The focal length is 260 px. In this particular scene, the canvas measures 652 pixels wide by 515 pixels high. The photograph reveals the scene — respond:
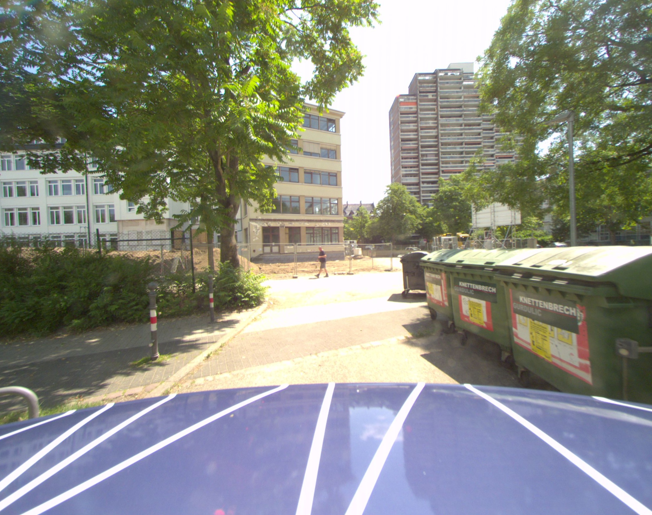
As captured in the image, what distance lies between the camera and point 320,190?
1442 inches

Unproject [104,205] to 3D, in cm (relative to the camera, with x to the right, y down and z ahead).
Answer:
(-3196, -759, 3907)

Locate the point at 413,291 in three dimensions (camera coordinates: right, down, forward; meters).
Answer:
(2.76, 1.05, 8.23)

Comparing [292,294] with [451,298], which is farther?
[292,294]

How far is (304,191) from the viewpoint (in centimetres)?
3560

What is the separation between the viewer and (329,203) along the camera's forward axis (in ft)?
123

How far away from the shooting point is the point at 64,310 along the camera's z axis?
516 cm

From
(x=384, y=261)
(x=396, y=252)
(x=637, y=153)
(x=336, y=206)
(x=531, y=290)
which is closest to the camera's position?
(x=531, y=290)

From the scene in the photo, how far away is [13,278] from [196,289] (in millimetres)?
3492

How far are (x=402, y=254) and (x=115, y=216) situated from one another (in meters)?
39.5

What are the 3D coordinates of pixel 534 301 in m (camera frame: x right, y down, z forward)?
(1.81, 0.38, 2.25)

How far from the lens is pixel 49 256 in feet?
20.7

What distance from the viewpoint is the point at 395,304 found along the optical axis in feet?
26.4

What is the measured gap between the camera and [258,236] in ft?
109

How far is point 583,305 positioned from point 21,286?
8618mm

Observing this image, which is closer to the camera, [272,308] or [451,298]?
[451,298]

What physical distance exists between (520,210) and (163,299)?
15.8 m

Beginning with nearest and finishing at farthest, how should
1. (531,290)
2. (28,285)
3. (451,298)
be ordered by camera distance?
(531,290)
(451,298)
(28,285)

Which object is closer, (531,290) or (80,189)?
(531,290)

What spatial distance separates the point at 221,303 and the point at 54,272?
370 centimetres

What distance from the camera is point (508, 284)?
2590 millimetres

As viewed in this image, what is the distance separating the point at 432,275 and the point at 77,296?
7.06 meters

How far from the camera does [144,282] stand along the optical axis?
6.20m
